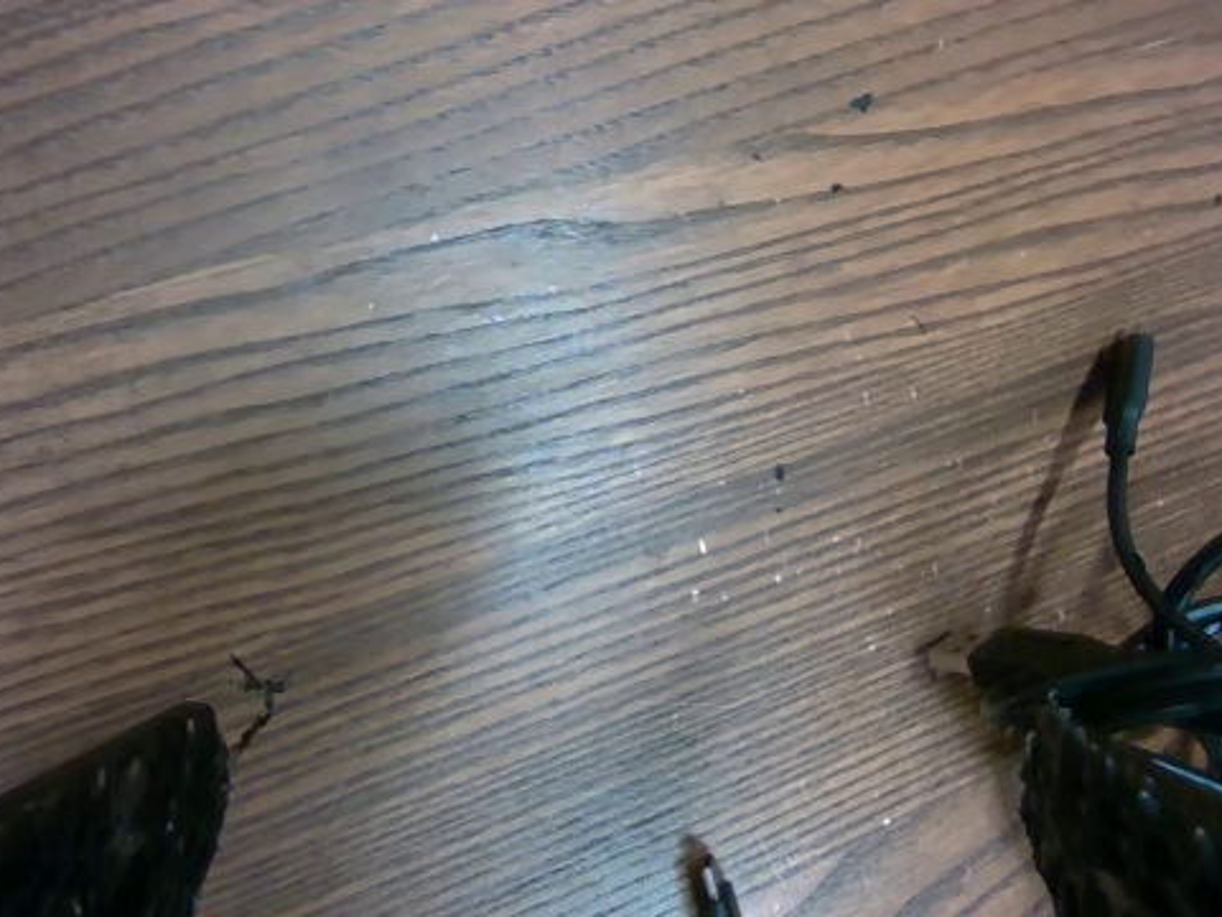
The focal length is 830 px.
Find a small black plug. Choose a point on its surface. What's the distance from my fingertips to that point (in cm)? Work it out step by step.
Where the fingertips would meet: at (628, 753), depth ≈ 9.5 cm
Small black plug: at (1134, 345), depth ≈ 21.0 cm
Forward = object depth - fingertip depth = 21.0 - 9.5 = 11.5 cm
Right of the fingertips ≈ 12.8 cm
Down from the fingertips ≈ -6.3 cm
Straight-line distance = √(forward² + right² + down²) = √(11.5² + 12.8² + (-6.3)²) = 18.3 cm
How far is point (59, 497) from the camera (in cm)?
15.3
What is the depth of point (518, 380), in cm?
17.5
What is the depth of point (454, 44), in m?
0.174
